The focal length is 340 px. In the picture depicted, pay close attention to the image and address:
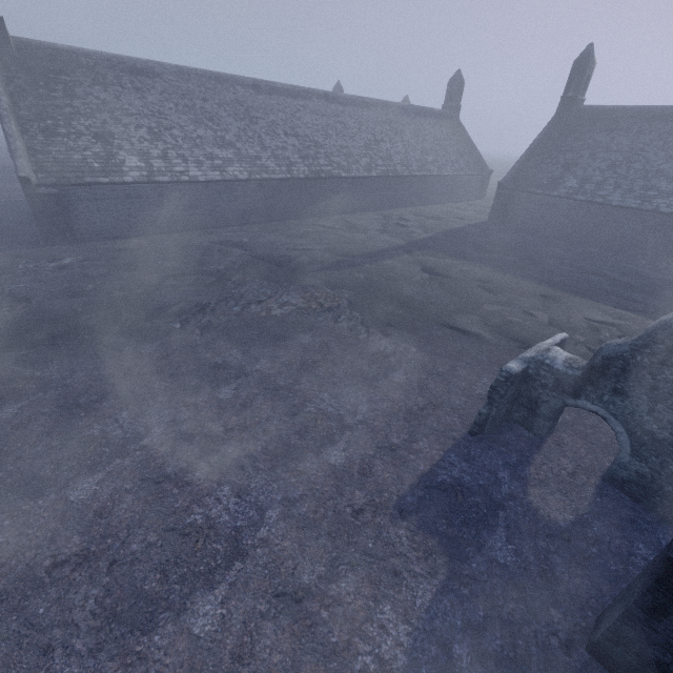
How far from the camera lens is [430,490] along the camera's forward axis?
6562mm

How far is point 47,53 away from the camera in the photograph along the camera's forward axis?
18.5 m

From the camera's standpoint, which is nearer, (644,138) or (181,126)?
(181,126)

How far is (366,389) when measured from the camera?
905 centimetres

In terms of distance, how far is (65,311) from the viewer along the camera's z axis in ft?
38.0

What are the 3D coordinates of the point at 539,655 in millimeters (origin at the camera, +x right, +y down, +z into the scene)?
(2738, 4294, 4527)

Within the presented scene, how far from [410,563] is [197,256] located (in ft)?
54.1

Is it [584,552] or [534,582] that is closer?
[534,582]

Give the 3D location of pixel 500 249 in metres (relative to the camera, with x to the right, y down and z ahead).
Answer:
(10.77, -5.71, 22.16)

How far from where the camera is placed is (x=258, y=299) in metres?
13.4

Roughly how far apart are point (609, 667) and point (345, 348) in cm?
814

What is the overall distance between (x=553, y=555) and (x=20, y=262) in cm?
2133

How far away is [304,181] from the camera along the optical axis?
1004 inches

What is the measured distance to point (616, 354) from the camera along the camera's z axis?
6.29 metres

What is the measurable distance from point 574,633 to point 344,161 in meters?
30.2

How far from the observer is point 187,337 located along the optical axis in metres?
10.7

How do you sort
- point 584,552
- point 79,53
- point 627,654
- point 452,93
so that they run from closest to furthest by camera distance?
point 627,654 < point 584,552 < point 79,53 < point 452,93

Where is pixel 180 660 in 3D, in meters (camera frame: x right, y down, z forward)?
(-1.98, 4.10, 4.26)

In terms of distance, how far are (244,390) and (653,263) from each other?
82.5ft

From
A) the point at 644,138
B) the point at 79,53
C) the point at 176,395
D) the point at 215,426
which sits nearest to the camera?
the point at 215,426

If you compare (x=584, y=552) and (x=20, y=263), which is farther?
(x=20, y=263)

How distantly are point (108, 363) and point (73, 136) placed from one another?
15.9m

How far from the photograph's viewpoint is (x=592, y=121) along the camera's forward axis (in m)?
27.1
